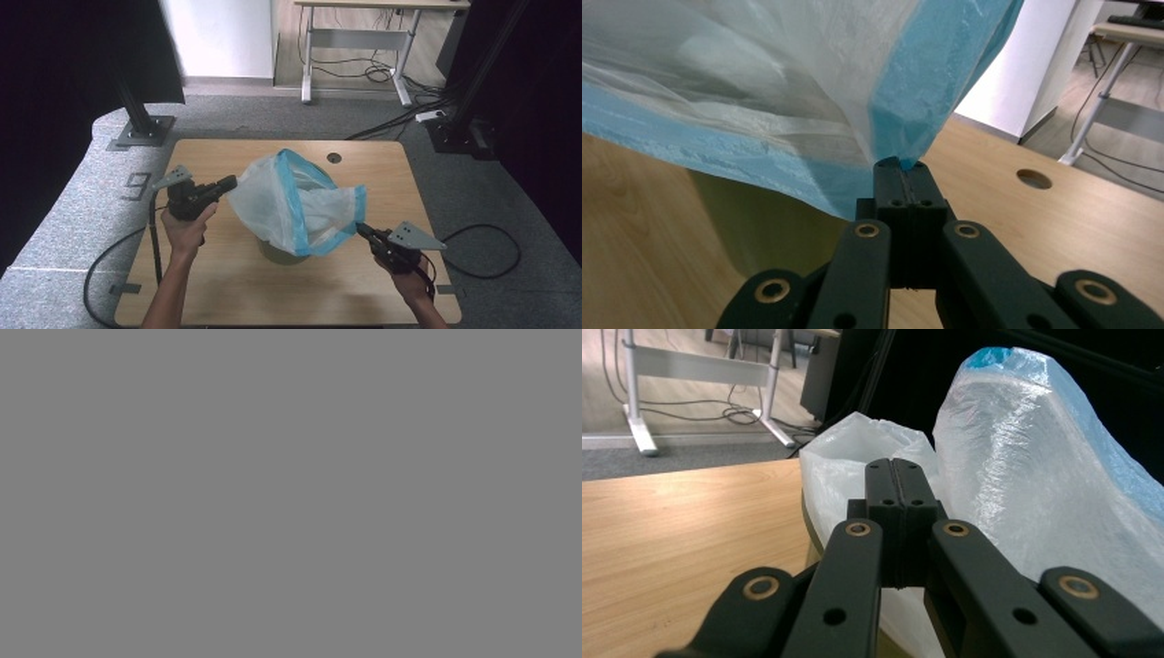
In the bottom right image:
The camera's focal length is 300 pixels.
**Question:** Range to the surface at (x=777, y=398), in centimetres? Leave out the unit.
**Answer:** 254.9

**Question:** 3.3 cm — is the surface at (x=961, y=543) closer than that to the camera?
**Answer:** no

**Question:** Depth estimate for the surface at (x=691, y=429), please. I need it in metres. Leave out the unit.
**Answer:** 1.706

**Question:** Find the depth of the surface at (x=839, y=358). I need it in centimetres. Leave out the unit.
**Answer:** 176.3

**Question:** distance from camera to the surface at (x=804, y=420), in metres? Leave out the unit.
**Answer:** 2.351

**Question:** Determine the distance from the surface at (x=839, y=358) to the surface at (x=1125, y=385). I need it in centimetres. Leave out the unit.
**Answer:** 139.0

